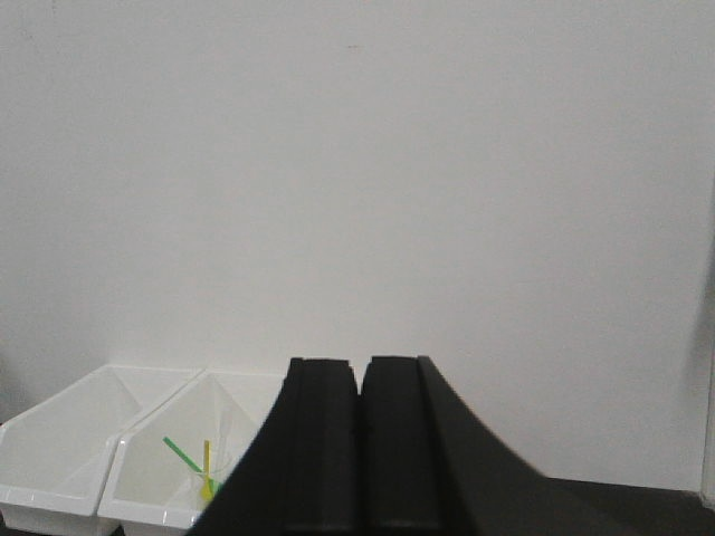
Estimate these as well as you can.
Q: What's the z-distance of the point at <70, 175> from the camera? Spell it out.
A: Seventy-eight centimetres.
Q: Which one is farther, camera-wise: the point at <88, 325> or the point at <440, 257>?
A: The point at <88, 325>.
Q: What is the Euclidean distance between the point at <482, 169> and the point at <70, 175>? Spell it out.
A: Fifty-six centimetres.
